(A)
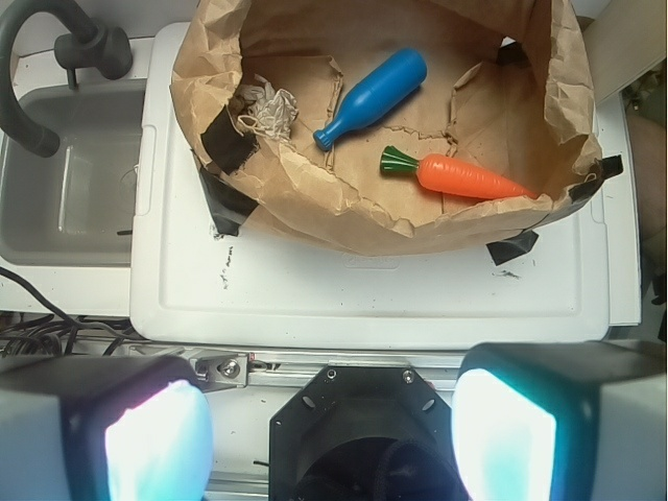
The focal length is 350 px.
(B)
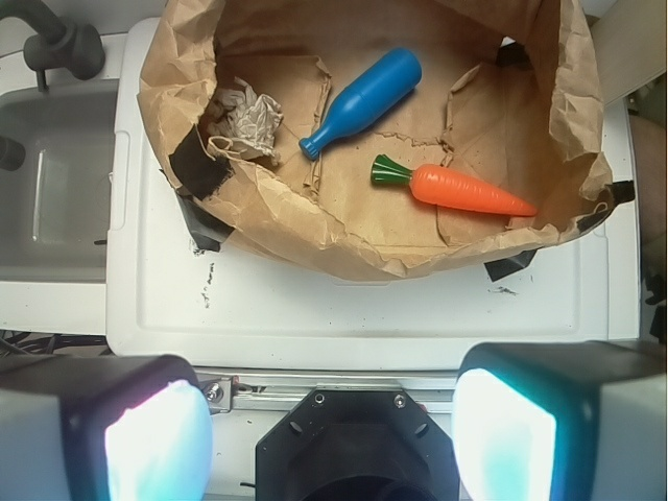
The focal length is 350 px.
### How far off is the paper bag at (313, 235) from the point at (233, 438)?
Straight line: 22.1 centimetres.

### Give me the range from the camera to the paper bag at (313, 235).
15.1 centimetres or so.

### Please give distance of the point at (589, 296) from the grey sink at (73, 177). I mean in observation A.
53.9 centimetres

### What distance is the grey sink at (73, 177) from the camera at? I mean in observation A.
About 37.9 centimetres from the camera.

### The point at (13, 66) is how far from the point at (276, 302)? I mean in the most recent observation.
That's roughly 35.6 centimetres.

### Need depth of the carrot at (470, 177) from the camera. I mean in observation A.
Looks like 26.9 centimetres.

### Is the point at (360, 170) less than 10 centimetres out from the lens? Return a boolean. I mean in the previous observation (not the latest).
false

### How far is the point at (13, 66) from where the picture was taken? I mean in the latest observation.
Its depth is about 30.4 centimetres.

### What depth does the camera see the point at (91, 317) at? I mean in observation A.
Its depth is about 31.1 centimetres.

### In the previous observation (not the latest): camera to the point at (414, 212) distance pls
Close to 29.4 centimetres.

